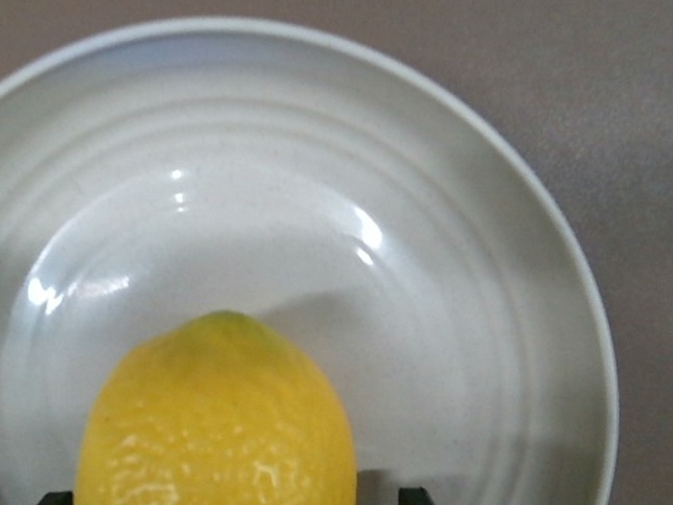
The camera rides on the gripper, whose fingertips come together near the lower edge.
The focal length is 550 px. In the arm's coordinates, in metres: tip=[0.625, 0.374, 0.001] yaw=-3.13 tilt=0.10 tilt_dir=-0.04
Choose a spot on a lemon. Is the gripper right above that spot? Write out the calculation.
Lemon: at (217, 492)
Going straight down, the gripper lands at: (238, 497)
Gap right in the image ≈ 0.006 m (as if seen from straight overhead; perspective puts the point's pixel left of the landing spot)
Gap up in the image ≈ 0.032 m
Image right, in the arm's axes = (cos(yaw), sin(yaw)) = (cos(-3.13), sin(-3.13)) = (-1.000, -0.012)
Image up, in the arm's axes = (-sin(yaw), cos(yaw)) = (0.012, -1.000)
Move = gap right * image right + gap up * image up = 0.006 * (-1.000, -0.012) + 0.032 * (0.012, -1.000) = (-0.006, -0.032) m
Target = tip + move = (0.625, 0.374) + (-0.006, -0.032) = (0.619, 0.342) m
Length of the move = sqrt((-0.006)^2 + (-0.032)^2) = 0.033 m
Lined up (within 0.02 m)? 0.033 >= 0.02, so no
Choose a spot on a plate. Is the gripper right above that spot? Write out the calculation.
Plate: at (163, 174)
Going straight down, the gripper lands at: (238, 497)
Gap right in the image ≈ -0.018 m
Gap up in the image ≈ 0.094 m
Image right, in the arm's axes = (cos(yaw), sin(yaw)) = (cos(-3.13), sin(-3.13)) = (-1.000, -0.012)
Image up, in the arm's axes = (-sin(yaw), cos(yaw)) = (0.012, -1.000)
Move = gap right * image right + gap up * image up = -0.018 * (-1.000, -0.012) + 0.094 * (0.012, -1.000) = (0.019, -0.094) m
Target = tip + move = (0.625, 0.374) + (0.019, -0.094) = (0.644, 0.280) m
Length of the move = sqrt(0.019^2 + (-0.094)^2) = 0.096 m
Lined up (within 0.02 m)? 0.096 >= 0.02, so no
